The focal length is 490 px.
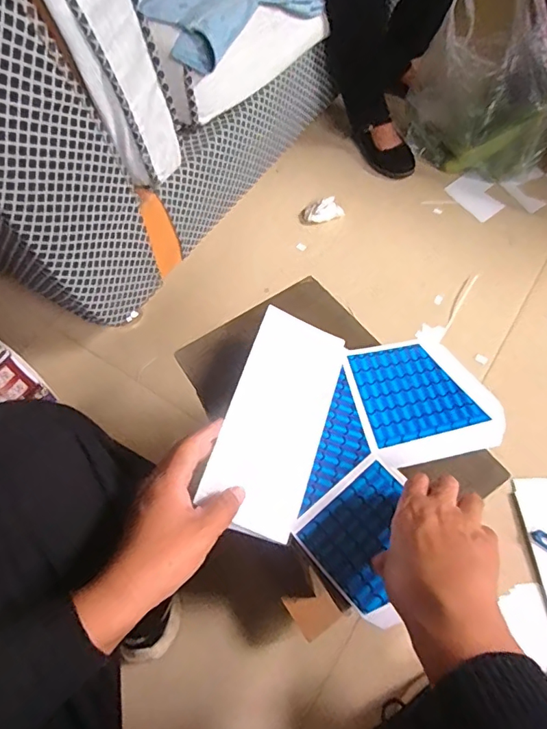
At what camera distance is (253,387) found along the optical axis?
0.49m

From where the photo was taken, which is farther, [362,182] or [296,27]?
[362,182]

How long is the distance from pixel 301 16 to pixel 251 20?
154 mm

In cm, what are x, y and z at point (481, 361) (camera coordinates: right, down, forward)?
(38.8, -0.6, 91.7)

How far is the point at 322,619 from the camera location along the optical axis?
2.152ft

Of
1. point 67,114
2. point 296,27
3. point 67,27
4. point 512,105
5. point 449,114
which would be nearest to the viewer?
point 67,27

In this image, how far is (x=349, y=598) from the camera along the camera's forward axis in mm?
433

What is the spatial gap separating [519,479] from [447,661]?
60.7 centimetres

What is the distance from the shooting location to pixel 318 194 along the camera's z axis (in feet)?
3.80

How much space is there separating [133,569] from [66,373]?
713mm

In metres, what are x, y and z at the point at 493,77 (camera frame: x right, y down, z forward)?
(0.477, -0.624, 1.052)

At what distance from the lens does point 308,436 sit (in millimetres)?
492

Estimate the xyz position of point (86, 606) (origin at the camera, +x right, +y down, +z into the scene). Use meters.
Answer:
(-0.126, 0.163, 0.338)

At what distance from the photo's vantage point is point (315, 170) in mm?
1184

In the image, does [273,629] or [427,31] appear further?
[427,31]

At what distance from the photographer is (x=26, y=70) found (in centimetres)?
55.8

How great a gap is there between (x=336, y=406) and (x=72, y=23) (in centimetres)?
53.8

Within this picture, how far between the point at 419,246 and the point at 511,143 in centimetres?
31.4

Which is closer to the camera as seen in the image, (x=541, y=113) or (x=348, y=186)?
(x=541, y=113)

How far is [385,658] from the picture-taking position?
0.69 metres

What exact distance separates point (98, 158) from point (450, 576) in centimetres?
68.3

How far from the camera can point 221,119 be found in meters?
0.91

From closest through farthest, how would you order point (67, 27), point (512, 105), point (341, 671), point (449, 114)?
point (67, 27) → point (341, 671) → point (512, 105) → point (449, 114)
